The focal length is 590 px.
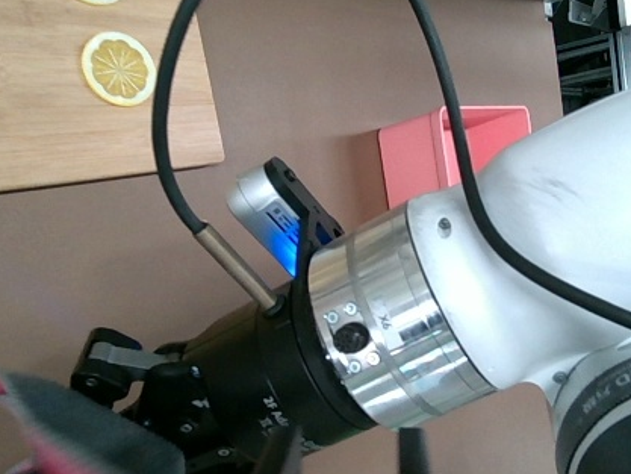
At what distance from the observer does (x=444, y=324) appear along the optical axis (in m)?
0.240

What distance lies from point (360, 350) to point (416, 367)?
0.082 ft

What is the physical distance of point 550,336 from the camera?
0.244 meters

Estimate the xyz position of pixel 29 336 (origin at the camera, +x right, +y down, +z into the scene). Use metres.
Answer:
(-0.207, 0.073, 0.454)

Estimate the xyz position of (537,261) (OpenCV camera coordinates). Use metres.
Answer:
(0.091, 0.010, 0.230)

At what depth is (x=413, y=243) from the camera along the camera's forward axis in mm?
249

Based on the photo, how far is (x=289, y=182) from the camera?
0.287 m

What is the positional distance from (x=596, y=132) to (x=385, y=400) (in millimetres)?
146

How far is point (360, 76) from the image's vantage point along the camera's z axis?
746 mm

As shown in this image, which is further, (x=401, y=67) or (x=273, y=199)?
(x=401, y=67)

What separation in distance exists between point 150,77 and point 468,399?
1.300ft

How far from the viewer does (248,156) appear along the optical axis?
611mm

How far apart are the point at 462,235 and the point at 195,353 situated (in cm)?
14.1

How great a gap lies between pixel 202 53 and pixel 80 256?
217 mm

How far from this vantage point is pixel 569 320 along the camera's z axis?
0.237 meters

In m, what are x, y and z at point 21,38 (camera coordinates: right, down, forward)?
(-0.210, -0.143, 0.449)

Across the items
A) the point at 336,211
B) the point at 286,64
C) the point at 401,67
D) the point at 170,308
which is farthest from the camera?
the point at 401,67

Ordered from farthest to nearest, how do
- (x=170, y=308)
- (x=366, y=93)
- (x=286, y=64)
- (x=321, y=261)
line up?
(x=366, y=93)
(x=286, y=64)
(x=170, y=308)
(x=321, y=261)

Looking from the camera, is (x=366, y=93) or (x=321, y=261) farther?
(x=366, y=93)

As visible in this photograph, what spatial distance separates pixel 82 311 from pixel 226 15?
314 millimetres

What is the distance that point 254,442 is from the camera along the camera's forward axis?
272mm

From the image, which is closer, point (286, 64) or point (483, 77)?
point (286, 64)

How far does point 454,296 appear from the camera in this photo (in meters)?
0.239
